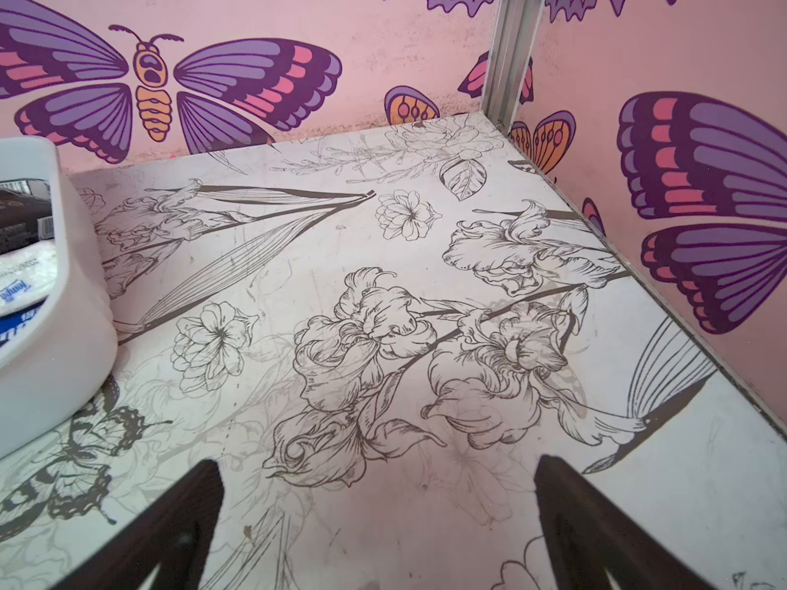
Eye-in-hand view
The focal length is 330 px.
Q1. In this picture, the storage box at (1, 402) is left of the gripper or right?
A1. Left.

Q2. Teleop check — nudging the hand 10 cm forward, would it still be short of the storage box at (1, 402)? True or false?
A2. False.

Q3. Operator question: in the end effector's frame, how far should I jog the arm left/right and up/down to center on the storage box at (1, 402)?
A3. Left 17.3 cm, down 2.3 cm.

